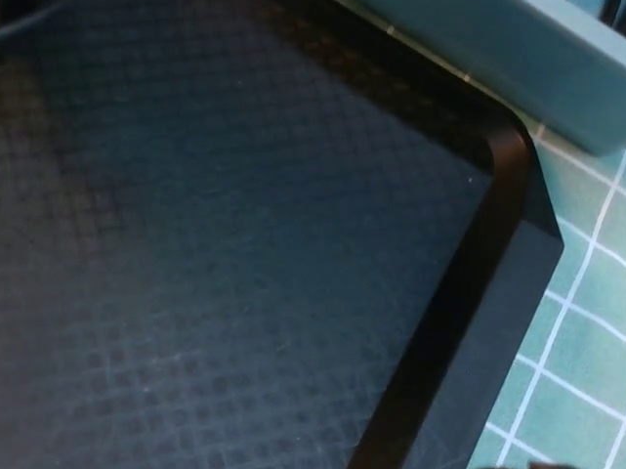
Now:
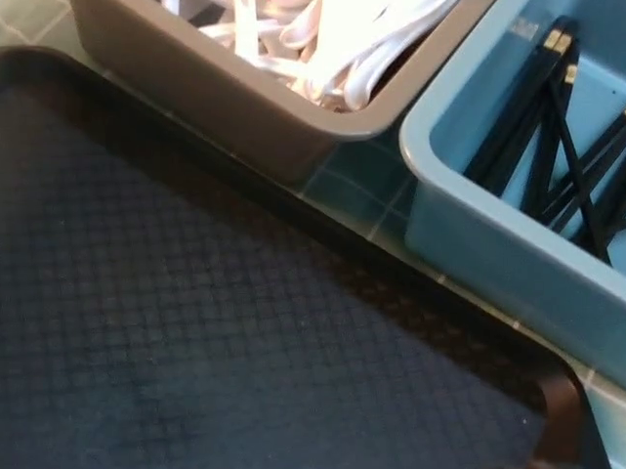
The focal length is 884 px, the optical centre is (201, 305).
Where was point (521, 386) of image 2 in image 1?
[468, 143]
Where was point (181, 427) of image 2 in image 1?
[110, 196]
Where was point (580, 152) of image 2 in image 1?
out of view
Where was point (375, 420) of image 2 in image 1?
[316, 183]
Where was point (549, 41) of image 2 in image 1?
out of view
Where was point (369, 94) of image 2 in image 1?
out of view
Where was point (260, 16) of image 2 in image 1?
out of view
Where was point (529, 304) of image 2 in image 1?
[482, 53]
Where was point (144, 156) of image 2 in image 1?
out of view
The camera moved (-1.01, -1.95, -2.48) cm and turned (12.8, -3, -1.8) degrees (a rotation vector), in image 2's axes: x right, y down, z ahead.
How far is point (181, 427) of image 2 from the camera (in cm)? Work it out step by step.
In image 1: (110, 196)
Lens distortion: small
Without the rotation = (110, 196) rotated by (-12.8, 3, 1.8) degrees = (157, 392)
Shift in y = 392 − 427 = -35 px
Pixels from centre = 392 − 305 = 87 px
Depth = (focal length × move down − pixels from centre × move ahead) ÷ shift = (884 × (-1.95) − 87 × (-2.48)) ÷ (-35) = (-1723.8 − (-215.76)) ÷ (-35) = -1508.04 ÷ (-35) = 43.1 cm
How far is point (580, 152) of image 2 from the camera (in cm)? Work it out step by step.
In image 1: out of view, so can't triangulate
Estimated depth ≈ 56.8 cm
